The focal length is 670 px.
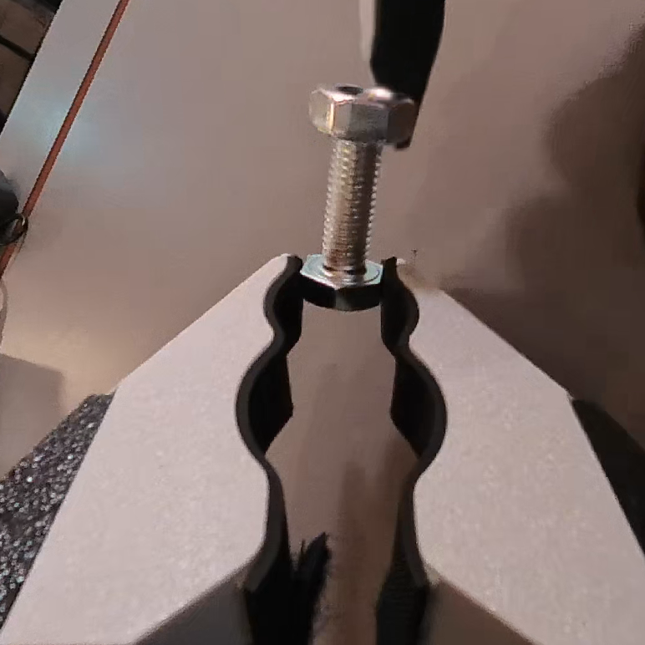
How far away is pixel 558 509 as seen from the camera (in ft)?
0.25

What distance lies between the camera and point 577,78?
15.1 cm

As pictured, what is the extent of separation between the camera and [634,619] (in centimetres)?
6.5

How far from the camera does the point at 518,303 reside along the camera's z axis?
14.2 cm

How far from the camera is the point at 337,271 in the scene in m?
0.13

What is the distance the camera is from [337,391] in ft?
0.57

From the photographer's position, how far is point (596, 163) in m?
0.14
